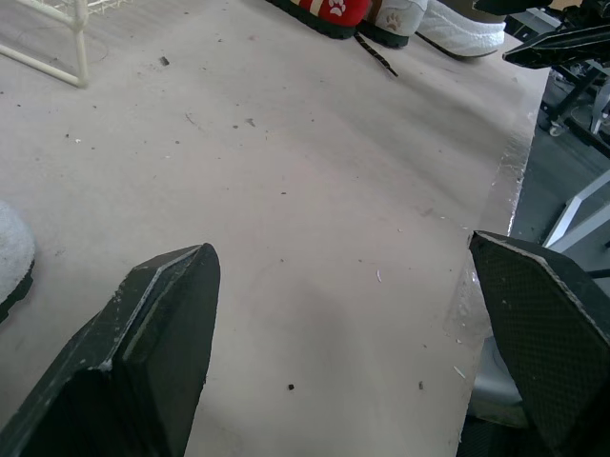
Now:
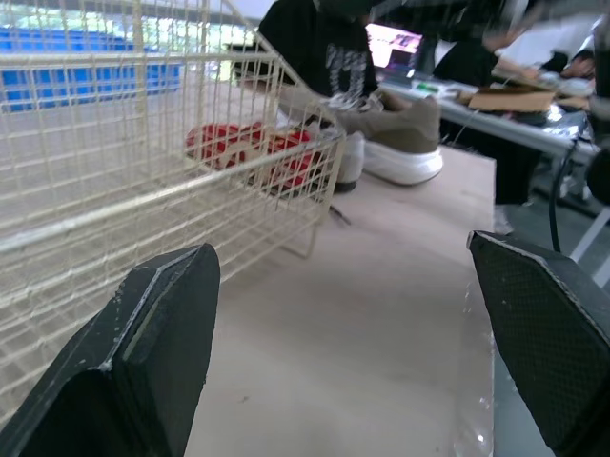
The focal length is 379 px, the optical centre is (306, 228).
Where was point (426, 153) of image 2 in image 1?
[490, 23]
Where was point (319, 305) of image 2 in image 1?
[359, 135]
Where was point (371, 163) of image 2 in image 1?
[427, 24]
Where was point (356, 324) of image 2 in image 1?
[392, 159]
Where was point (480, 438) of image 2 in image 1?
hidden
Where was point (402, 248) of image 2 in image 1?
[445, 111]
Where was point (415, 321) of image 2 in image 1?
[447, 171]
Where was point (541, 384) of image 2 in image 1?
on the gripper
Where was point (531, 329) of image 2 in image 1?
on the gripper
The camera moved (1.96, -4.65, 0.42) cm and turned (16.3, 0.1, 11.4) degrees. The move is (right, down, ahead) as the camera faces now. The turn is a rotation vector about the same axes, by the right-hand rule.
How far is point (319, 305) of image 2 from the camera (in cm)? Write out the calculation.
Same point in image 1: (359, 135)
Lens distortion: small
With the camera's turn undone = (359, 135) rotated by (-16.3, -0.1, -11.4) degrees = (348, 236)
Shift in y = 236 − 305 = -69 px
Pixels from centre = 236 − 228 = 8 px
Depth = (focal length × move down − pixels from centre × move ahead) ÷ shift = (379 × (-4.65) − 8 × 0.42) ÷ (-69) = (-1762.35 − 3.36) ÷ (-69) = -1765.71 ÷ (-69) = 25.6 cm
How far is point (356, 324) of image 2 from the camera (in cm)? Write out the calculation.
Same point in image 1: (392, 159)
Lens distortion: small
With the camera's turn undone = (392, 159) rotated by (-16.3, -0.1, -11.4) degrees = (385, 252)
Shift in y = 252 − 324 = -72 px
Pixels from centre = 252 − 228 = 24 px
Depth = (focal length × move down − pixels from centre × move ahead) ÷ shift = (379 × (-4.65) − 24 × 0.42) ÷ (-72) = (-1762.35 − 10.08) ÷ (-72) = -1772.43 ÷ (-72) = 24.6 cm
